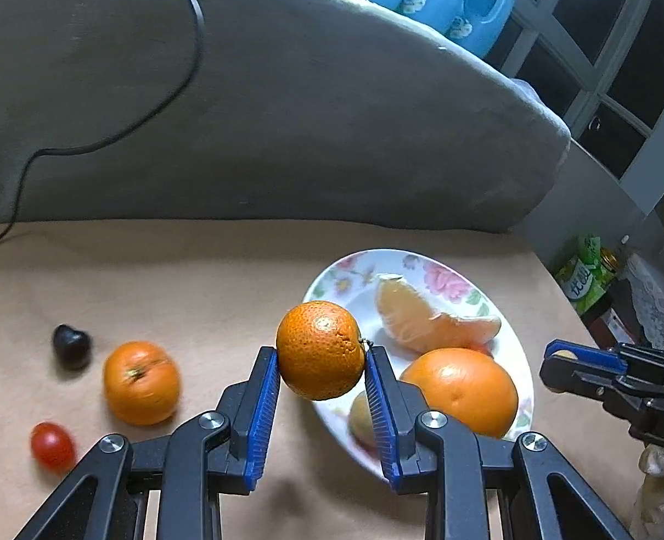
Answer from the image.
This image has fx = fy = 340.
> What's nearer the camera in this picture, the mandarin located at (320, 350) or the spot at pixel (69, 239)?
The mandarin located at (320, 350), by the look of it.
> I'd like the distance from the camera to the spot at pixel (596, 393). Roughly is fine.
It's about 131mm away.
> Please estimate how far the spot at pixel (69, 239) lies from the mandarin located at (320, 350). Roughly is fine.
About 206mm, straight-line.
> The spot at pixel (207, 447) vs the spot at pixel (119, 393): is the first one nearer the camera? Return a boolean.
True
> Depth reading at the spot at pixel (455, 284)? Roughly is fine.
That's 265mm.
